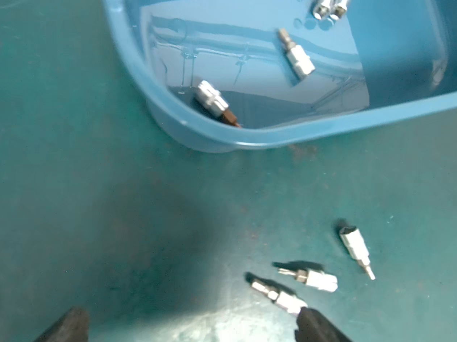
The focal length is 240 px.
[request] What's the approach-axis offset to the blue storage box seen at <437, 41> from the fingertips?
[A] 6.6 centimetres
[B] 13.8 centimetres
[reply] B
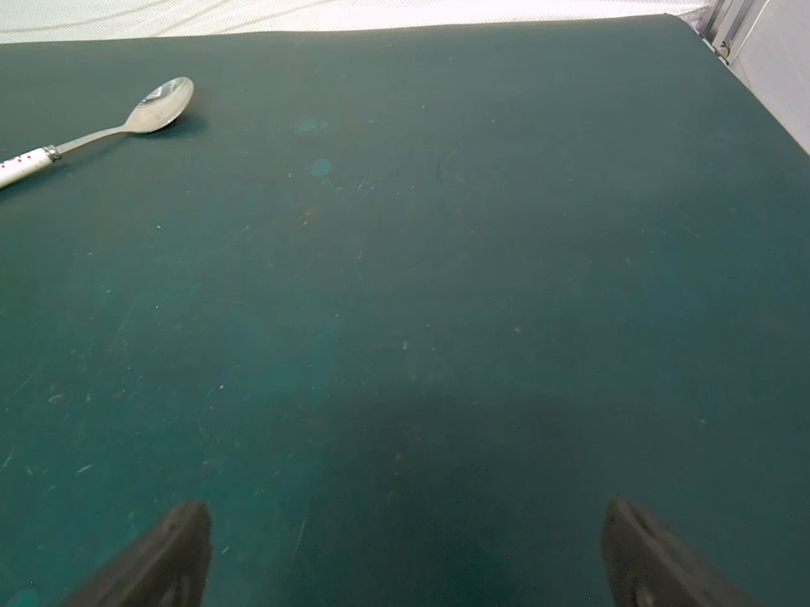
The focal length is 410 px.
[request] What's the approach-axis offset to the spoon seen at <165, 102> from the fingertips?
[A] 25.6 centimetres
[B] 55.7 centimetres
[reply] A
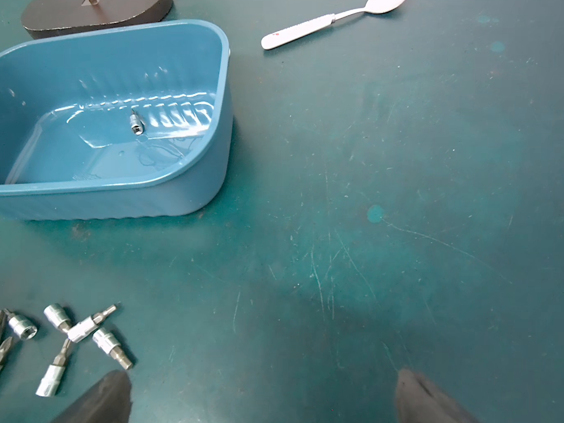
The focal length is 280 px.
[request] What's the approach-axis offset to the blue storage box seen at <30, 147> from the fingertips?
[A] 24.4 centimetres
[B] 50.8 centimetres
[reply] A
